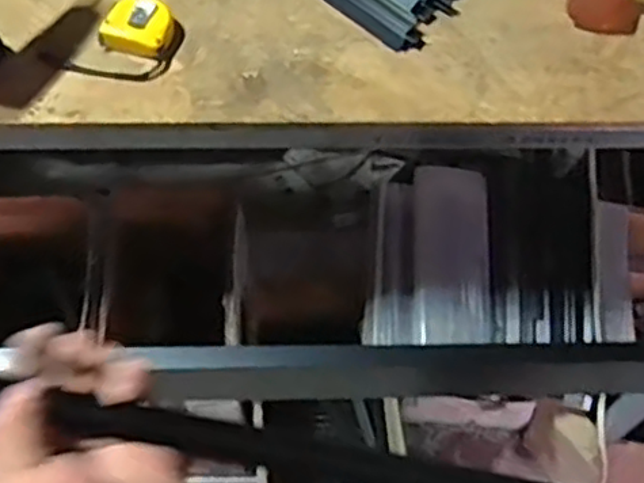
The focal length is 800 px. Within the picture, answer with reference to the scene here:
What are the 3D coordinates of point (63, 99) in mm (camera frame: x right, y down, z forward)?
(-261, -143, 804)

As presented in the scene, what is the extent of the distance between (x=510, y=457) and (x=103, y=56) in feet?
3.200

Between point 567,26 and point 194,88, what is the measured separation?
0.414 m

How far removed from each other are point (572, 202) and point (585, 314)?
0.555 feet

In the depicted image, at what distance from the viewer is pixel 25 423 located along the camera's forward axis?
387 mm

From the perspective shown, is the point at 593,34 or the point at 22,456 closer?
the point at 22,456

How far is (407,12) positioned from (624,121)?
0.253m

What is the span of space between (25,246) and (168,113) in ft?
2.047

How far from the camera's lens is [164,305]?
4.432ft

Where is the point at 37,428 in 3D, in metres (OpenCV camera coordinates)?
(-0.136, 0.089, 0.387)

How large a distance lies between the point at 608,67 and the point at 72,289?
91.1 cm

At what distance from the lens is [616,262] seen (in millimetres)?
1242

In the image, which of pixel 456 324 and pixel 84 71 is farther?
pixel 456 324

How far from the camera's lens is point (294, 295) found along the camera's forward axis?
4.504ft

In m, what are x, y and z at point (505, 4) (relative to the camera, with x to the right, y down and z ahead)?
(0.205, -0.266, 0.890)

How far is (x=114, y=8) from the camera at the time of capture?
2.712ft

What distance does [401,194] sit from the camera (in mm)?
1232

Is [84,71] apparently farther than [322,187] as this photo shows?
No

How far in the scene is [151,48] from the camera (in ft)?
2.697

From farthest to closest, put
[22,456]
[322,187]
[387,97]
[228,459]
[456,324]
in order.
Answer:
[322,187] → [228,459] → [456,324] → [387,97] → [22,456]

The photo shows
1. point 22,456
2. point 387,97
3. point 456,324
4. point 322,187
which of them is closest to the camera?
point 22,456

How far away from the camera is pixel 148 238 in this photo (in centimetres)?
135.9

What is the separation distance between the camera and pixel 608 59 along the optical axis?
0.849 metres
